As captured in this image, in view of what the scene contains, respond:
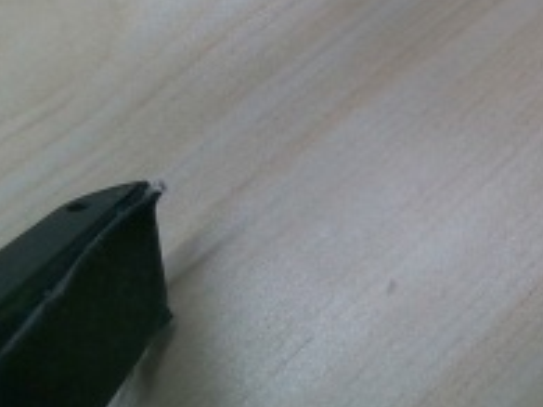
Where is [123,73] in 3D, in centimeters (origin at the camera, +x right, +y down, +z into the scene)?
(-2.8, -2.6, 12.6)

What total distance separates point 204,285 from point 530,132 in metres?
0.064

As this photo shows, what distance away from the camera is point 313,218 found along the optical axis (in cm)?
10.7

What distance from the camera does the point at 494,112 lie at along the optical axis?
10.8 centimetres

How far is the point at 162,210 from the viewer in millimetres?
113

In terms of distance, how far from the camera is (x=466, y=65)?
4.46 inches

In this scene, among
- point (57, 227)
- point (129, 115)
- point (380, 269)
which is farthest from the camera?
point (129, 115)

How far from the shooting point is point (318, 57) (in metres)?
0.120

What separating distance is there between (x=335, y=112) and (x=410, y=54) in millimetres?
20

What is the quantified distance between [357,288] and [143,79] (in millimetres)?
60

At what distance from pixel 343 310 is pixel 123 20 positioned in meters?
0.077

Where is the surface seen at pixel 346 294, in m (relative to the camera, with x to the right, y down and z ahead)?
(0.013, 0.015, 0.101)

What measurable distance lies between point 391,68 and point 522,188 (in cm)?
3.5

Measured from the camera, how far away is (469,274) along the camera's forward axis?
0.098 meters

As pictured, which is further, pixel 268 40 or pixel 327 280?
pixel 268 40

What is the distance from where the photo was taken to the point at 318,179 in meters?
0.110

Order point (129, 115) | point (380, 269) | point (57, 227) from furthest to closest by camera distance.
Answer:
point (129, 115) > point (380, 269) > point (57, 227)

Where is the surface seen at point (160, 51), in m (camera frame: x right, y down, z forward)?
(-0.022, -0.031, 0.127)

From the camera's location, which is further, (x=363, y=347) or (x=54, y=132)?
(x=54, y=132)

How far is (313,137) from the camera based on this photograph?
11.3cm

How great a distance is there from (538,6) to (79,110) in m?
0.094

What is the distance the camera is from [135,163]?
0.117 meters

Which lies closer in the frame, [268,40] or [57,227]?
[57,227]
